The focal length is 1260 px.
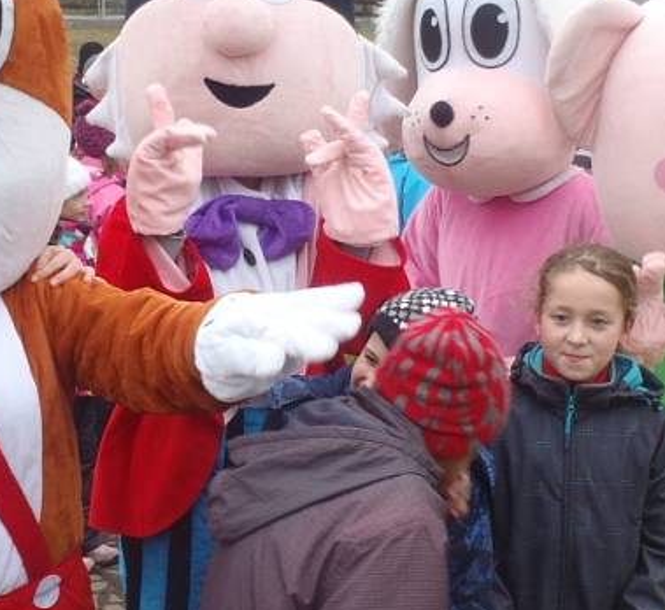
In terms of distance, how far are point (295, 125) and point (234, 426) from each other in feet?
2.16

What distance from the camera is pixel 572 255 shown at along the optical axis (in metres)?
2.40

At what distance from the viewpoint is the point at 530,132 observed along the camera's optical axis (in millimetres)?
2891

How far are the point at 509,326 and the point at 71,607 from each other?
48.4 inches

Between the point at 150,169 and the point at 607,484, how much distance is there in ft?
3.41

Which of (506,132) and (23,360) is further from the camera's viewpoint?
(506,132)

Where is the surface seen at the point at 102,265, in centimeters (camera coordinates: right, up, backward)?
(-47, 8, -255)

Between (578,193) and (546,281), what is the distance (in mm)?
670

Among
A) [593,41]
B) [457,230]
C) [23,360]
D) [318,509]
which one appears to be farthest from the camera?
[457,230]

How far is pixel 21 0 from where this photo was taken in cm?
215

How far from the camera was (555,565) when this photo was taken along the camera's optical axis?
7.62 feet

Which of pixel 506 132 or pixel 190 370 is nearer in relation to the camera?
pixel 190 370

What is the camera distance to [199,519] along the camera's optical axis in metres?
2.43

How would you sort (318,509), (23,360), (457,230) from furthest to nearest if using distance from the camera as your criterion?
(457,230)
(23,360)
(318,509)

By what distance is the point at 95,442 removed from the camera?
4542 mm

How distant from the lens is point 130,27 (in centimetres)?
277

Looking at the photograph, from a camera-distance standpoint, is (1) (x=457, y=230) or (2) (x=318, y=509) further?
(1) (x=457, y=230)

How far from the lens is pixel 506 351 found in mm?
2958

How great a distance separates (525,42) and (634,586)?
4.35 feet

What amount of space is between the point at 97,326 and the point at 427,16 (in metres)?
1.36

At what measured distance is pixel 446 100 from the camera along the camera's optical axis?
2.94 meters

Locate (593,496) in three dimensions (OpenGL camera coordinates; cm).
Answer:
(47, -35, -231)

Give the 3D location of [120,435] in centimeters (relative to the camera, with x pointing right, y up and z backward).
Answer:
(-42, -26, -248)
